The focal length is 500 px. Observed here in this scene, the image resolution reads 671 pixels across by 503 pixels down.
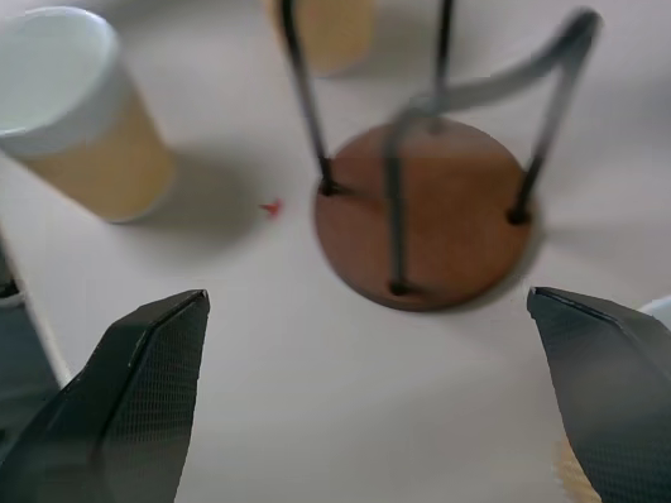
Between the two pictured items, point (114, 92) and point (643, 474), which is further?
point (114, 92)

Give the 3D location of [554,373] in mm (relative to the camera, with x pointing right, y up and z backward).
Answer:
(41, -23, -94)

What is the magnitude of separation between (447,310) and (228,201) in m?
0.126

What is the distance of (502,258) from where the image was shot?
0.752 feet

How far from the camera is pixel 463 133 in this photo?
0.258 m

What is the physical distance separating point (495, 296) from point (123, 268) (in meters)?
0.185

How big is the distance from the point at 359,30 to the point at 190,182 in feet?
0.410

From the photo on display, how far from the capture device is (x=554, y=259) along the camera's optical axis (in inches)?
8.94

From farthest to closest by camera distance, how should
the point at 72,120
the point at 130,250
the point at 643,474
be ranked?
1. the point at 130,250
2. the point at 72,120
3. the point at 643,474

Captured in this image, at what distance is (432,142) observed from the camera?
10.18 inches

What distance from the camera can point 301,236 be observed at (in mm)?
250

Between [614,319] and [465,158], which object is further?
[465,158]

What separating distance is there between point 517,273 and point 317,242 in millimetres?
93

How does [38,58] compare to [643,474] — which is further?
[38,58]

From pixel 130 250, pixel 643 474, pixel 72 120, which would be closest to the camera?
pixel 643 474

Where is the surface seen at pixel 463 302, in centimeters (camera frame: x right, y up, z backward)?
(5.7, -2.3, -22.5)

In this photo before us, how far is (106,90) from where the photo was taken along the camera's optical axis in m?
0.205

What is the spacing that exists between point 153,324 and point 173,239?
0.632 feet

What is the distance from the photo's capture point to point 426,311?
8.89 inches

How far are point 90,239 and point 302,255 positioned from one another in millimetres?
119

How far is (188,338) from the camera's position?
89 millimetres

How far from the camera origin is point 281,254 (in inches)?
9.72

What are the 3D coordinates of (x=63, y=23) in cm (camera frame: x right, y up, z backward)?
(-12.1, 10.2, -21.9)
